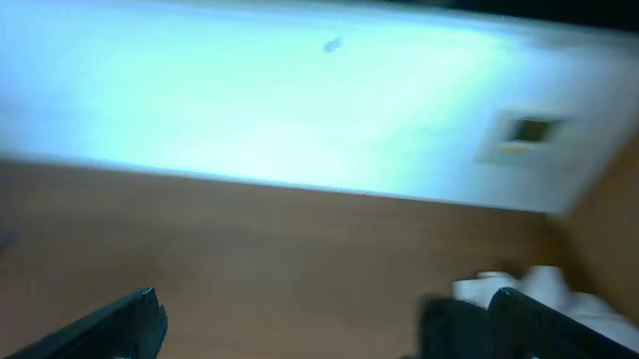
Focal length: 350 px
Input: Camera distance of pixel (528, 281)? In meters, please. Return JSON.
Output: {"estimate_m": 0.603}
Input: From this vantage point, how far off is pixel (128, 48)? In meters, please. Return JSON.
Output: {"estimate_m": 0.627}
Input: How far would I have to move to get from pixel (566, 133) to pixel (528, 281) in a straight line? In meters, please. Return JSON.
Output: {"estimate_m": 0.313}
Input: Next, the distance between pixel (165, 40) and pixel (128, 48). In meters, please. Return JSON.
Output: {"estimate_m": 0.075}
